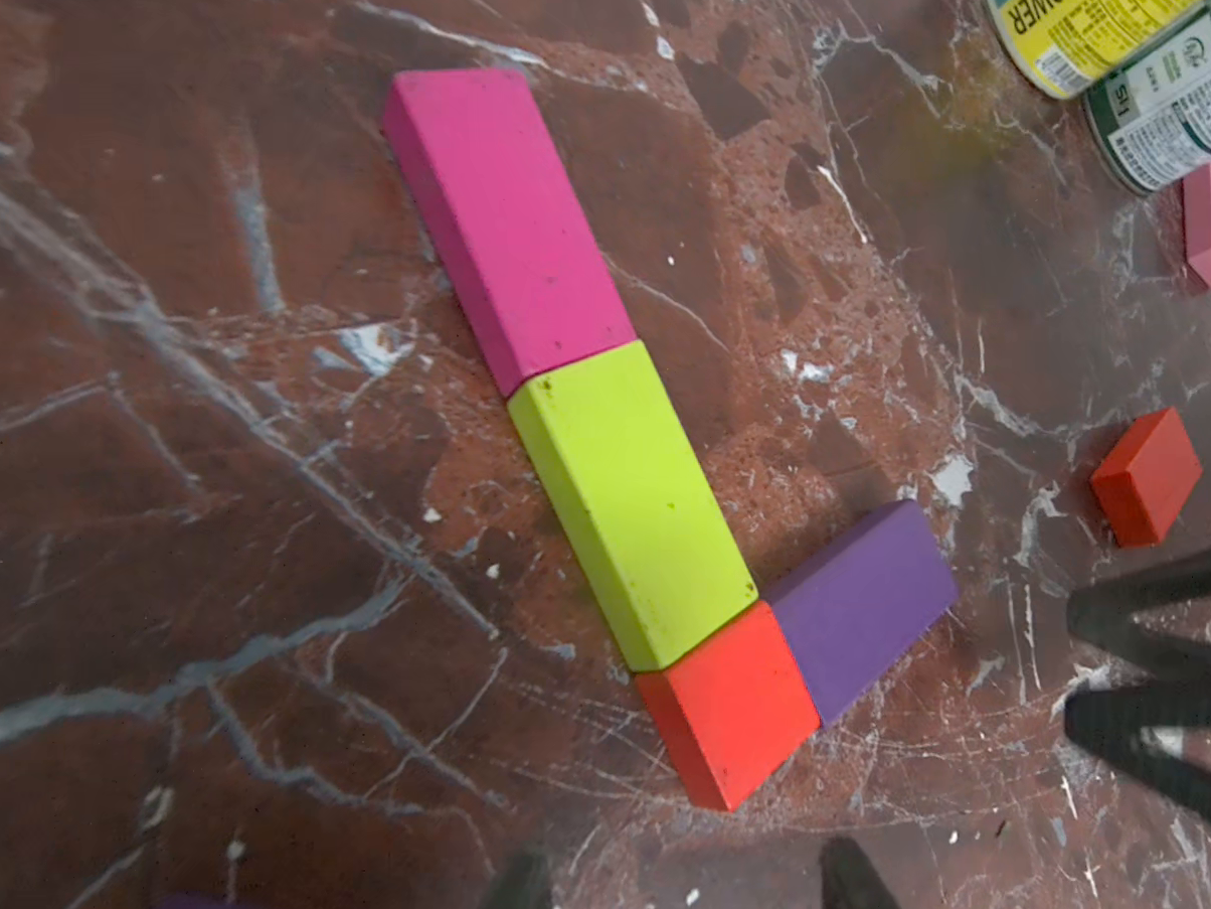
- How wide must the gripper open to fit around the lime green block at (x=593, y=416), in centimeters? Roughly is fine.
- 3 cm.
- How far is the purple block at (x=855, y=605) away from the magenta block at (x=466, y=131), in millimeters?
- 129 mm.
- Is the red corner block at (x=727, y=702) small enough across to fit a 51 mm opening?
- Yes.
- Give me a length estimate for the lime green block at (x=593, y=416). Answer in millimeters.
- 59 mm.
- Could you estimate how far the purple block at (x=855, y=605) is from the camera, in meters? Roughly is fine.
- 0.16 m.
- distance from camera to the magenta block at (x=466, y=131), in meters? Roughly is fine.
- 0.13 m.
